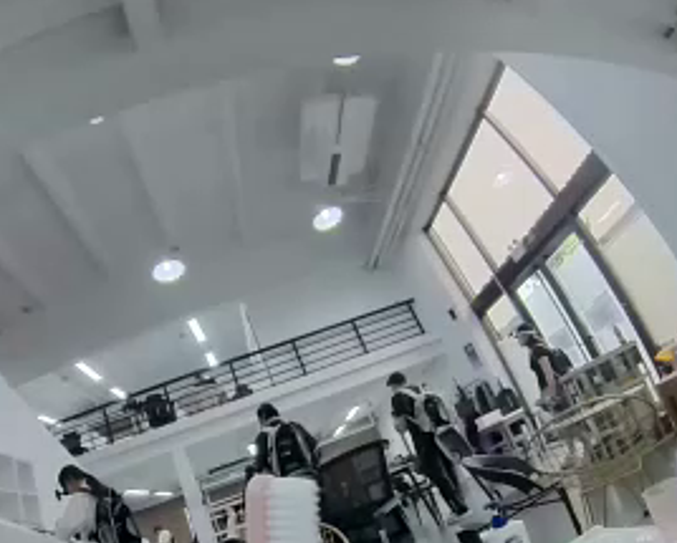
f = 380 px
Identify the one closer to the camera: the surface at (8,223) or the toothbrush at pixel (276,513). toothbrush at pixel (276,513)
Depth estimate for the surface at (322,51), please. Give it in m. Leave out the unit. 1.585
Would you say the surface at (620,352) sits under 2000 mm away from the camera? no
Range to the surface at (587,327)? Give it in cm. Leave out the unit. 446.6
